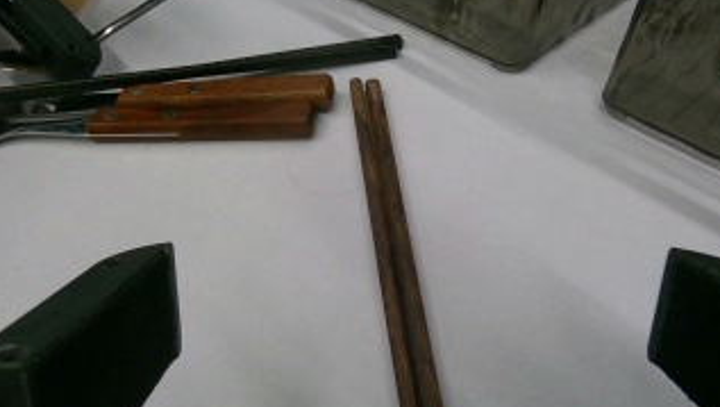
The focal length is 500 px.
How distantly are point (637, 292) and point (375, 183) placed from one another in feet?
0.309

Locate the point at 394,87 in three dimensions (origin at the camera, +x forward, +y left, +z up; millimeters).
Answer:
(231, -16, 53)

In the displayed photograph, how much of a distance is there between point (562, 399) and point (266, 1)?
10.34 inches

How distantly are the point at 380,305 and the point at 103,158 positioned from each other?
0.456ft

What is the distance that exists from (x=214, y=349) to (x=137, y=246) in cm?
5.4

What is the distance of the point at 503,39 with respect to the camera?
8.81 inches

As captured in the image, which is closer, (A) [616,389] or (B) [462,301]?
(A) [616,389]

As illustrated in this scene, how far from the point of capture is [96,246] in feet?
0.588

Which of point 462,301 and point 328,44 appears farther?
point 328,44

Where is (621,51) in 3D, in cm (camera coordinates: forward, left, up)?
(19.2, -10.1, 5.9)

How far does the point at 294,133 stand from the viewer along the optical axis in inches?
8.10

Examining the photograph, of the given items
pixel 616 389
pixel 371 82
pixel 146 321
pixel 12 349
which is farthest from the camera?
pixel 371 82

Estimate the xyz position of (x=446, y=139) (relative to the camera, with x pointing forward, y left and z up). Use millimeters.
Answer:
(204, -36, 26)

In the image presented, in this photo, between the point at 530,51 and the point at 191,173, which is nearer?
the point at 191,173

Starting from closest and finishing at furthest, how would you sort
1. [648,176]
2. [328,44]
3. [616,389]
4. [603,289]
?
[616,389], [603,289], [648,176], [328,44]

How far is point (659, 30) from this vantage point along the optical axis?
176 mm

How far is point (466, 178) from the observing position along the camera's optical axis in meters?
0.189

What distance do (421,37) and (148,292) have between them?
0.216 metres

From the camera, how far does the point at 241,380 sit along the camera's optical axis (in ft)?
0.465

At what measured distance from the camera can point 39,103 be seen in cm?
23.2

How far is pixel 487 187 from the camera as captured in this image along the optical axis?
0.609ft

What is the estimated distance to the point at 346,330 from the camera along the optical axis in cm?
15.0

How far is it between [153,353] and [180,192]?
12.7cm
